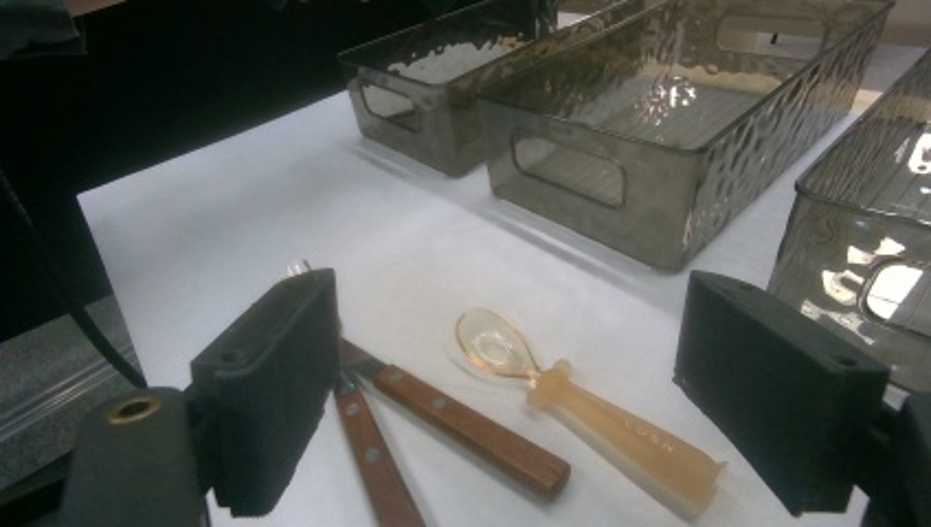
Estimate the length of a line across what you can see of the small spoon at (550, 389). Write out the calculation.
Actual size ≈ 13.5 cm
Opposite edges: (458, 329), (713, 497)
Apparent size = √((713 − 458)² + (497 − 329)²) = 305 px
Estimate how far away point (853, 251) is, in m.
0.18
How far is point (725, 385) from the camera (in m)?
0.09
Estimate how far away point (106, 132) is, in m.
1.04
